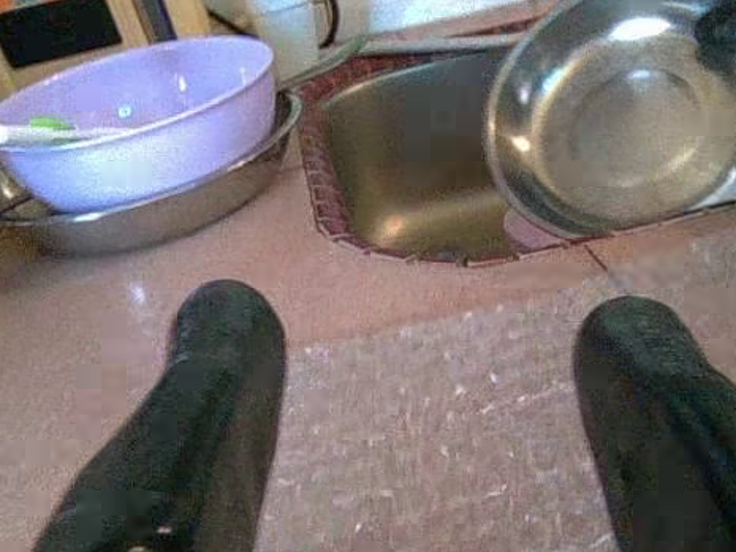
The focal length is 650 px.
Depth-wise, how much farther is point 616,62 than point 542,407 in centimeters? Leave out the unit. 18.7
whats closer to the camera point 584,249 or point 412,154 point 584,249
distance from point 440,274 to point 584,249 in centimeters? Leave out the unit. 5.7
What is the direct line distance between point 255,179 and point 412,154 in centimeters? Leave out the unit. 25.1
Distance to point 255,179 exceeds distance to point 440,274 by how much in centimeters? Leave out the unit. 8.0
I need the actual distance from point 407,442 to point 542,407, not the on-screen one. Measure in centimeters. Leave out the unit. 4.1
